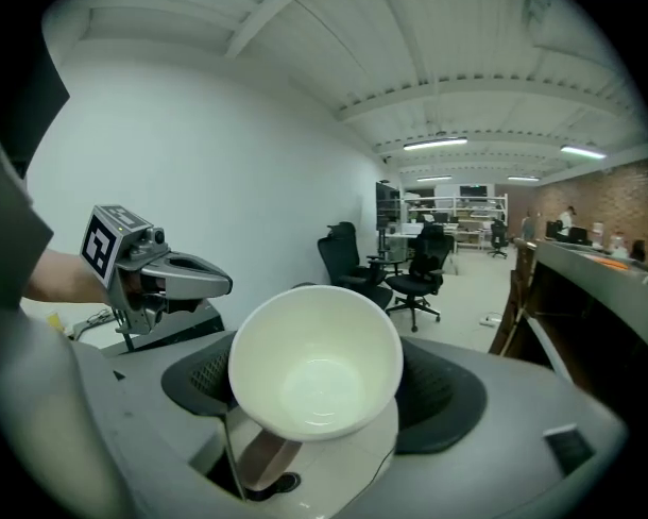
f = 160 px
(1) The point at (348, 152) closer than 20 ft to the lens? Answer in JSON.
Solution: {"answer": true}
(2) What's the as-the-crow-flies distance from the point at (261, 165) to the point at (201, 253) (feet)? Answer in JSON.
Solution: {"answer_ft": 2.7}
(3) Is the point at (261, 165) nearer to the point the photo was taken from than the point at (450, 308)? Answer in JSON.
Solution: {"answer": true}
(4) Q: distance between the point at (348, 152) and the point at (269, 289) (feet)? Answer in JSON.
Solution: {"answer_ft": 7.6}
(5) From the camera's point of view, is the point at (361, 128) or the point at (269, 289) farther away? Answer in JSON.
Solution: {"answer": "point at (361, 128)"}
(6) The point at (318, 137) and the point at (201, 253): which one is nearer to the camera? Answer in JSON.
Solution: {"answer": "point at (201, 253)"}
